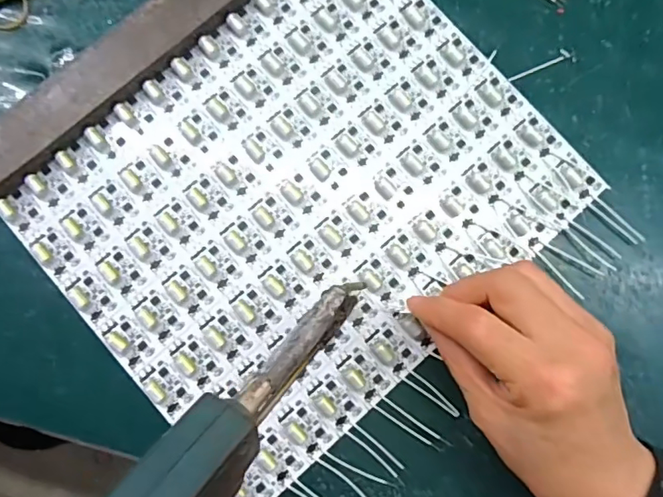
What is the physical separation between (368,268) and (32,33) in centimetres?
25.6

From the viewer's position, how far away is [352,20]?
327 mm

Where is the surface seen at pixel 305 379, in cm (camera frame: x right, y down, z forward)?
(-1.6, 7.6, 29.8)

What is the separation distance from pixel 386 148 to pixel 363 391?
0.478 feet

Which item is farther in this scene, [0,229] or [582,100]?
[582,100]

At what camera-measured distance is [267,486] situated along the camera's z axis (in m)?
0.29

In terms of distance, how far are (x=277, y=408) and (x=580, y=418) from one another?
155 mm

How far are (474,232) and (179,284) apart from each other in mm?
179

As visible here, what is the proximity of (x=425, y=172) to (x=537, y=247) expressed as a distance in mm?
81

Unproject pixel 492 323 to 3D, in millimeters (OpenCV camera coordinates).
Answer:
(73, 35, 243)

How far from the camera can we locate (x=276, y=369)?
223mm

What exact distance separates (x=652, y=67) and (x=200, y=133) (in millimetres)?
291

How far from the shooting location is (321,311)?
9.77 inches

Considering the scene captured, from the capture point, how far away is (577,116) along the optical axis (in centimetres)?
33.4

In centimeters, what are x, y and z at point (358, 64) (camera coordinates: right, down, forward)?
(1.6, -11.6, 32.4)

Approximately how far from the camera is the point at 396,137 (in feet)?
1.05

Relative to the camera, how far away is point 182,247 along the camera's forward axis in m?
0.30

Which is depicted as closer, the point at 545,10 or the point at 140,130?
the point at 140,130

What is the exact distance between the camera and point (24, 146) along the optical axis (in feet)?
0.94

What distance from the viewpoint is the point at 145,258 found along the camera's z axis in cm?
29.8
